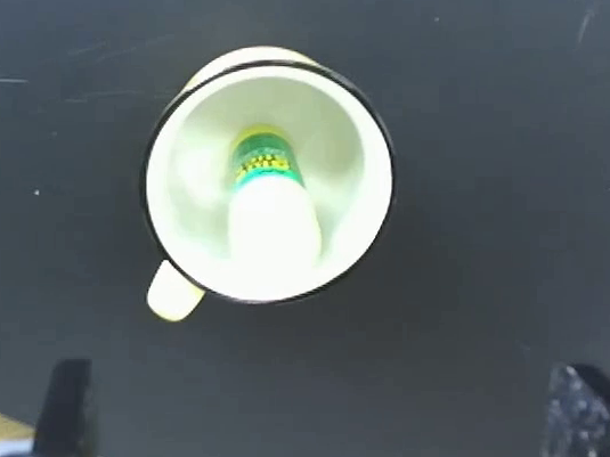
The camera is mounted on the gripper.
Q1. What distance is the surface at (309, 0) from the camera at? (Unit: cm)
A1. Approx. 38.5 cm

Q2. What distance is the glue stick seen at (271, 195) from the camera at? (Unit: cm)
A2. Approx. 30.7 cm

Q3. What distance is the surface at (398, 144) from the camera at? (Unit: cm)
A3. Approx. 40.9 cm

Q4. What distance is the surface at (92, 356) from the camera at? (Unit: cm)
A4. Approx. 43.0 cm

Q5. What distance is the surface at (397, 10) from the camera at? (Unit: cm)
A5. Approx. 39.0 cm

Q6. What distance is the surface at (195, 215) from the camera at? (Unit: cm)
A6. Approx. 32.9 cm

